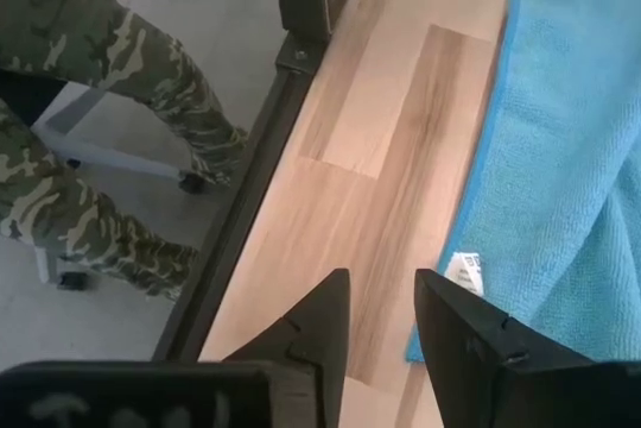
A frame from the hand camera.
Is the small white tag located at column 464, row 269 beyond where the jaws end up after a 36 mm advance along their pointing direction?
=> Yep
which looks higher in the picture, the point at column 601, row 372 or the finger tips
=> The finger tips
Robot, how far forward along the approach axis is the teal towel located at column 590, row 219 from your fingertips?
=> 8.7 cm
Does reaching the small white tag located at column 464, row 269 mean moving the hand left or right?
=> Right
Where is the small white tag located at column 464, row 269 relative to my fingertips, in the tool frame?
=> Right 4.9 cm; down 3.8 cm; forward 7.9 cm
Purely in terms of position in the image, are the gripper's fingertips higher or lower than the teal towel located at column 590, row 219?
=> Lower
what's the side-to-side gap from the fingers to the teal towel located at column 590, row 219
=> Right 11.3 cm
